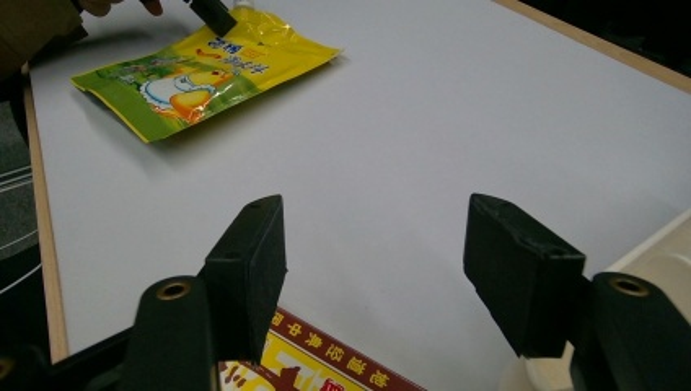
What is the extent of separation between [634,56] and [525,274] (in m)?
0.474

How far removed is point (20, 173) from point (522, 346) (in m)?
1.521

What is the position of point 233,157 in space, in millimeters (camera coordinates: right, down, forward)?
(-83, -29, 265)

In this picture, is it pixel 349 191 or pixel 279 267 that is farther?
pixel 349 191

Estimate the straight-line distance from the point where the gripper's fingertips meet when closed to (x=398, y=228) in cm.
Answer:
11.9

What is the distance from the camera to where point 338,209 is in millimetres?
236

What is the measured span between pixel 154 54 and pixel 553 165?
1.235ft

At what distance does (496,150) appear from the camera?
0.902 ft

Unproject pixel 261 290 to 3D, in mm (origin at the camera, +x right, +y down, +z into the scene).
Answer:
(-18, 21, 77)

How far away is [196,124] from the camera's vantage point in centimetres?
28.9

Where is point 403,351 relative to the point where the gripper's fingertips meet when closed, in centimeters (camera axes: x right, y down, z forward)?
(2.1, 7.3, 6.8)

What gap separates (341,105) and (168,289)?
0.856 feet

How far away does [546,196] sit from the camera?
0.246m

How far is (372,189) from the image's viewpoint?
24.8 centimetres

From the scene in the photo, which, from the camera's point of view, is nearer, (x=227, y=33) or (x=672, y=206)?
(x=672, y=206)

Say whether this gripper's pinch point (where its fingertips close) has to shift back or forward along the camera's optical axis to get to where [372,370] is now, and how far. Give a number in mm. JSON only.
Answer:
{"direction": "forward", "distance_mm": 40}

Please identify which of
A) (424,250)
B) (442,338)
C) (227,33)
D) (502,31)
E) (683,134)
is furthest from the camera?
(502,31)

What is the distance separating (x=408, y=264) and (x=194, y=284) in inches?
6.34

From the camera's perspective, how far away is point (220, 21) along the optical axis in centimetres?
35.5

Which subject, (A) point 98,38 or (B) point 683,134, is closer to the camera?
(B) point 683,134

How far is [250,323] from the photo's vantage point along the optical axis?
0.071 meters

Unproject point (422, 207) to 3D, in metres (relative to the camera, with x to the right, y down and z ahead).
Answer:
(0.052, 0.008, 0.239)

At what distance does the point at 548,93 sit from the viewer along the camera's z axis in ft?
1.062

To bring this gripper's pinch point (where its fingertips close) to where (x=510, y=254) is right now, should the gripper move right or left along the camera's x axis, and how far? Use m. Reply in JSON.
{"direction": "right", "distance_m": 0.028}

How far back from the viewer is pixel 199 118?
274mm

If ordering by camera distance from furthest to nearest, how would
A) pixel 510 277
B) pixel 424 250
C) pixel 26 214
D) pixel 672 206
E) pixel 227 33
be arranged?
pixel 26 214, pixel 227 33, pixel 672 206, pixel 424 250, pixel 510 277

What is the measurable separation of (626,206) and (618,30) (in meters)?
2.147
